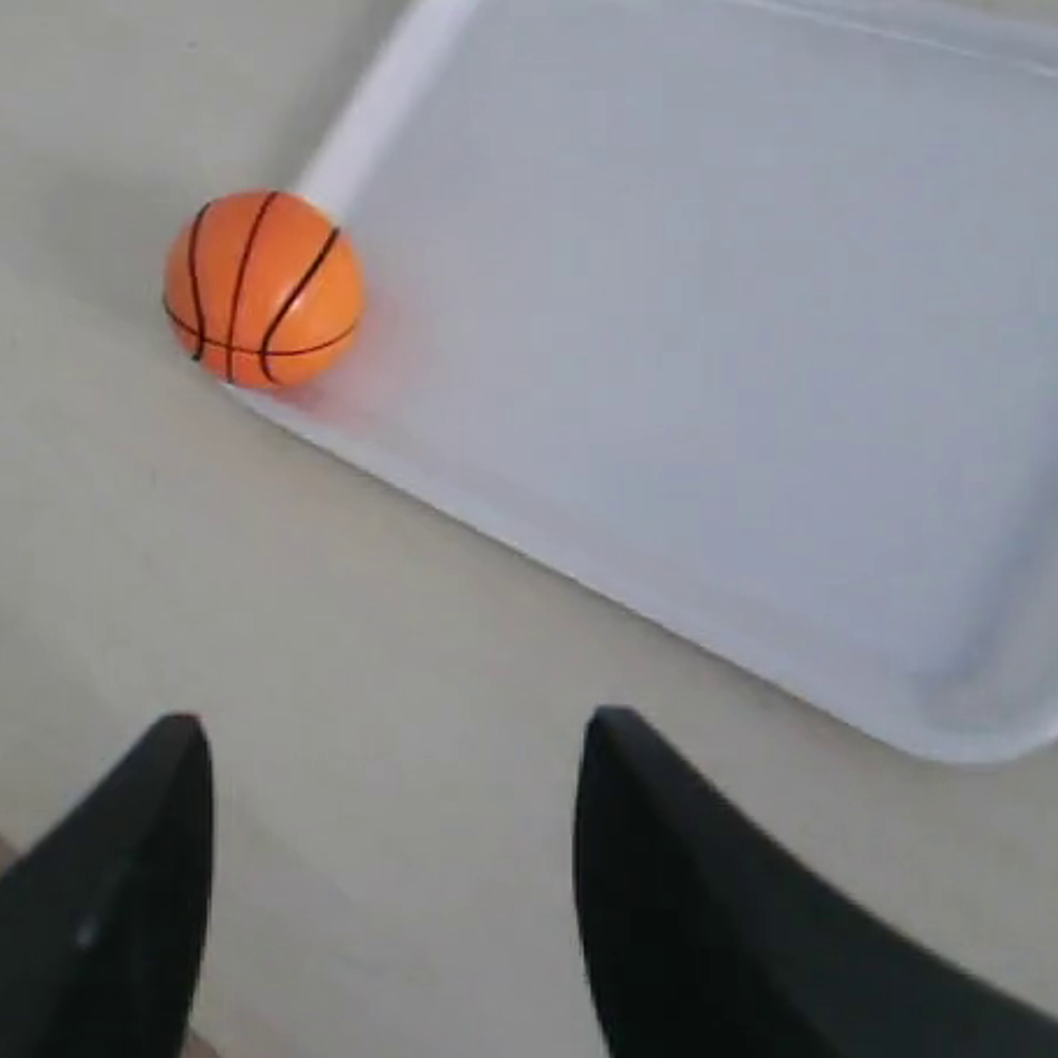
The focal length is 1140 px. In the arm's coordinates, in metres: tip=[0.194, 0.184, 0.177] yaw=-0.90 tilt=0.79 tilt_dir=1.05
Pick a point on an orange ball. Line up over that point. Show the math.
Orange ball: pixel (263, 289)
Going straight down, the gripper lands at: (642, 872)
Gap right in the picture ≈ -0.086 m
Gap up in the picture ≈ 0.152 m
Picture right, in the arm's axes = (cos(yaw), sin(yaw)) = (cos(-0.90), sin(-0.90)) = (0.622, -0.783)
Picture up, in the arm's axes = (-sin(yaw), cos(yaw)) = (0.783, 0.622)
Move = gap right · picture right + gap up · picture up = -0.086 · (0.622, -0.783) + 0.152 · (0.783, 0.622) = (0.066, 0.162) m
Goal = tip + move = (0.194, 0.184) + (0.066, 0.162) = (0.260, 0.346) m
Length of the move = √(0.066² + 0.162²) = 0.175 m
Lined up before the move (within 0.02 m)? 0.175 ≥ 0.02, so no
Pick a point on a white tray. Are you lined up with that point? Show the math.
White tray: pixel (775, 329)
Going straight down, the gripper lands at: (642, 872)
Gap right in the picture ≈ 0.047 m
Gap up in the picture ≈ 0.146 m
Picture right, in the arm's axes = (cos(yaw), sin(yaw)) = (cos(-0.90), sin(-0.90)) = (0.622, -0.783)
Picture up, in the arm's axes = (-sin(yaw), cos(yaw)) = (0.783, 0.622)
Move = gap right · picture right + gap up · picture up = 0.047 · (0.622, -0.783) + 0.146 · (0.783, 0.622) = (0.144, 0.054) m
Goal = tip + move = (0.194, 0.184) + (0.144, 0.054) = (0.338, 0.238) m
Length of the move = √(0.144² + 0.054²) = 0.154 m
Lined up (within 0.02 m)? 0.154 ≥ 0.02, so no
